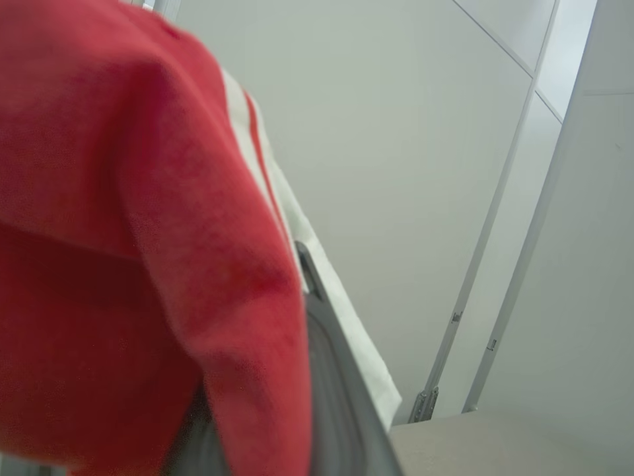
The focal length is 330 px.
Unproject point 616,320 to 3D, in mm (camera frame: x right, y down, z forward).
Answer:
(625, 172, 708)

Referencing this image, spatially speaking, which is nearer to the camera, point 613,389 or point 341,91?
point 341,91

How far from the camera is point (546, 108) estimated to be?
3.179 feet

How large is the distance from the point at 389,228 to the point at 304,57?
1.341 feet

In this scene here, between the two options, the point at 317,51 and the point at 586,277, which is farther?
the point at 586,277

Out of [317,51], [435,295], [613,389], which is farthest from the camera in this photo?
[435,295]

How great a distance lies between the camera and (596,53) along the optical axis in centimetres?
78.1

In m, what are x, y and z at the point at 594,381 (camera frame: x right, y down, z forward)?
(0.591, 0.306, 0.719)

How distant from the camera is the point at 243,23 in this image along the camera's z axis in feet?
1.561

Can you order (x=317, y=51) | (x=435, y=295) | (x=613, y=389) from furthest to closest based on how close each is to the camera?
1. (x=435, y=295)
2. (x=613, y=389)
3. (x=317, y=51)

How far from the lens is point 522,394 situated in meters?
0.806

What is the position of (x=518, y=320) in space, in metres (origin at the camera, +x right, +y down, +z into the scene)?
(0.492, 0.202, 0.832)

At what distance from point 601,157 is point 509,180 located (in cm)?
23.1

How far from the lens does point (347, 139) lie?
63.4cm

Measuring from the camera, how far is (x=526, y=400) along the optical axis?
79.9 cm

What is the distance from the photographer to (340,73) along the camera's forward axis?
0.592 meters

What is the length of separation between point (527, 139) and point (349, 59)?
0.656 m

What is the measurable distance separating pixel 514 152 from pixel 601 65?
0.867 ft

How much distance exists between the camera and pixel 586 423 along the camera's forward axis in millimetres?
713

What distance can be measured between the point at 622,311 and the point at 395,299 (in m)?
0.459

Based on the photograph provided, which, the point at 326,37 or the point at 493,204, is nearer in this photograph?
the point at 326,37

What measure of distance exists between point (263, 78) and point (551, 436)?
3.030ft

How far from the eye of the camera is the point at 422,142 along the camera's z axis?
2.456 feet
